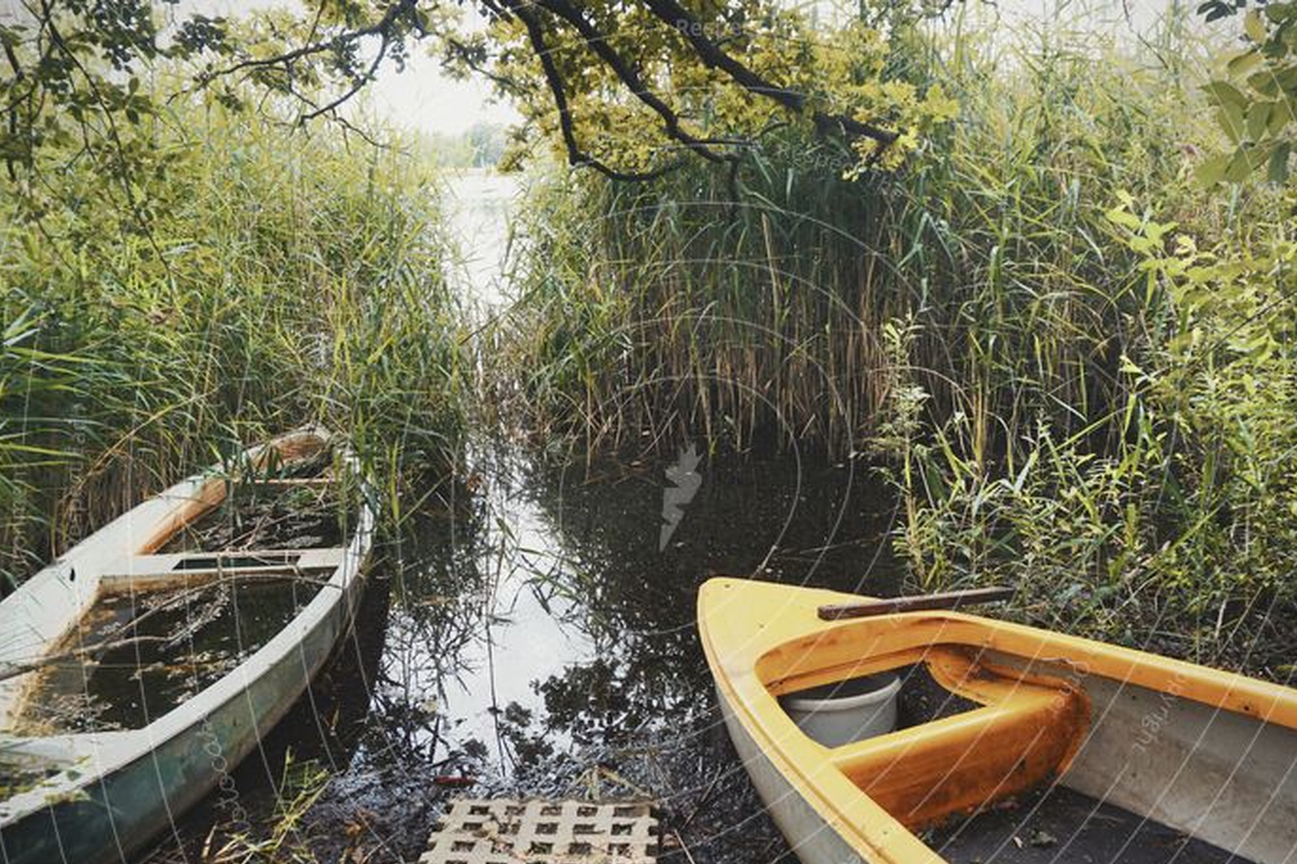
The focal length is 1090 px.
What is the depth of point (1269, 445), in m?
2.729
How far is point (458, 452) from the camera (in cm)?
325.4
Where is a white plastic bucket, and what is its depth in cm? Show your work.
Pixel: (846, 709)
Opposite edges: (785, 713), (897, 700)
Apparent size = √((897 − 785)² + (713 − 700)²) = 113 px
Physical size ≈ 27.4 cm
Depth = focal length × physical size ÷ apparent size = 1090 × 27.4 ÷ 113 = 264.3 cm
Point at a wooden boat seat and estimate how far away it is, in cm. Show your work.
Pixel: (970, 742)
Opposite edges: (857, 785), (1086, 696)
Apparent size = √((1086 − 857)² + (785 − 696)²) = 246 px
Physical size ≈ 54.3 cm
Depth = focal length × physical size ÷ apparent size = 1090 × 54.3 ÷ 246 = 240.6 cm
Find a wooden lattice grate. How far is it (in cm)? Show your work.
Pixel: (539, 857)
Opposite edges: (422, 859), (657, 853)
Apparent size = √((657 − 422)² + (859 − 853)²) = 235 px
Physical size ≈ 49.2 cm
Depth = focal length × physical size ÷ apparent size = 1090 × 49.2 ÷ 235 = 228.2 cm
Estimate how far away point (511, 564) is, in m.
3.350
